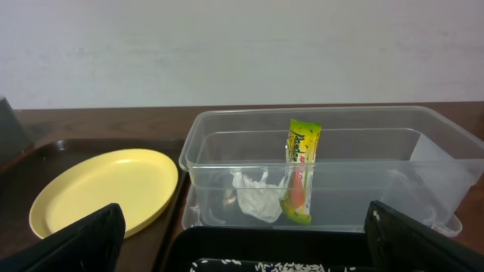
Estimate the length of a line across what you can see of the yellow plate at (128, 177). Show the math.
Actual size ≈ 18.2 cm
Opposite edges: (39, 194), (173, 192)
Apparent size = √((173 − 39)² + (194 − 192)²) = 134 px
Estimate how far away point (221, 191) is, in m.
0.261
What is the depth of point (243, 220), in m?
0.283
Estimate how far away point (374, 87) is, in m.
0.579
